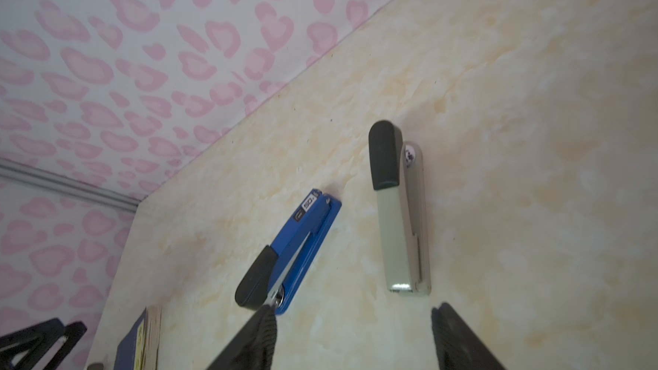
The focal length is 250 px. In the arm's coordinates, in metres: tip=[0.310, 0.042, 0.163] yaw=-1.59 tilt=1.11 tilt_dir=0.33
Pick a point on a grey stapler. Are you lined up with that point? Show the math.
Grey stapler: at (395, 155)
Going straight down, the gripper lands at: (456, 323)
Gap right in the picture ≈ -0.010 m
Gap up in the picture ≈ 0.124 m
Picture right, in the arm's axes = (cos(yaw), sin(yaw)) = (cos(-1.59), sin(-1.59)) = (-0.019, -1.000)
Picture up, in the arm's axes = (-sin(yaw), cos(yaw)) = (1.000, -0.019)
Move = gap right × picture right + gap up × picture up = -0.010 × (-0.019, -1.000) + 0.124 × (1.000, -0.019) = (0.124, 0.008) m
New position = tip + move = (0.310, 0.042) + (0.124, 0.008) = (0.434, 0.050) m
Length of the move = √(0.124² + 0.008²) = 0.124 m
Lined up (within 0.02 m)? 0.124 ≥ 0.02, so no
